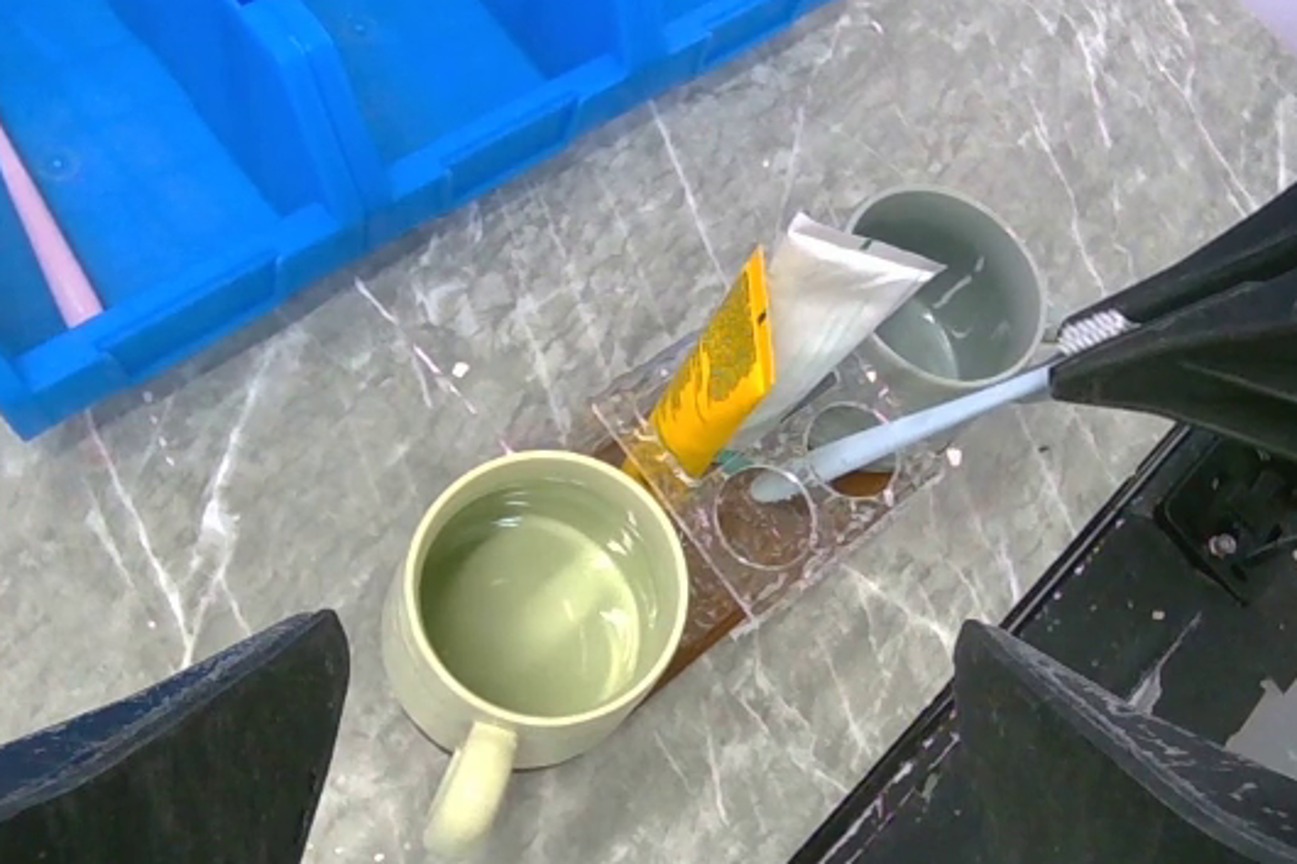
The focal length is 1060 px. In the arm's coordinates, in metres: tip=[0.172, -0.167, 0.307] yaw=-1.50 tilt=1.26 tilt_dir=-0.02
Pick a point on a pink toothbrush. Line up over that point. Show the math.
Pink toothbrush: pixel (69, 285)
Going straight down, the gripper lands at: (497, 787)
Error right in the image ≈ -0.178 m
Error up in the image ≈ 0.201 m
Image right, in the arm's axes = (cos(yaw), sin(yaw)) = (cos(-1.50), sin(-1.50)) = (0.071, -0.997)
Image up, in the arm's axes = (-sin(yaw), cos(yaw)) = (0.997, 0.071)
Move = error right × image right + error up × image up = -0.178 × (0.071, -0.997) + 0.201 × (0.997, 0.071) = (0.188, 0.192) m
Goal = tip + move = (0.172, -0.167) + (0.188, 0.192) = (0.360, 0.025) m
Distance to move = √(0.188² + 0.192²) = 0.269 m
Lined up already (within 0.02 m)? 0.269 ≥ 0.02, so no
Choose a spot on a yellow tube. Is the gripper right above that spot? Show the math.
Yellow tube: pixel (725, 375)
Going straight down, the gripper lands at: (497, 787)
Error right in the image ≈ 0.058 m
Error up in the image ≈ 0.127 m
Image right, in the arm's axes = (cos(yaw), sin(yaw)) = (cos(-1.50), sin(-1.50)) = (0.071, -0.997)
Image up, in the arm's axes = (-sin(yaw), cos(yaw)) = (0.997, 0.071)
Move = error right × image right + error up × image up = 0.058 × (0.071, -0.997) + 0.127 × (0.997, 0.071) = (0.131, -0.049) m
Goal = tip + move = (0.172, -0.167) + (0.131, -0.049) = (0.303, -0.216) m
Distance to move = √(0.131² + (-0.049)²) = 0.140 m
Lined up (within 0.02 m)? 0.140 ≥ 0.02, so no
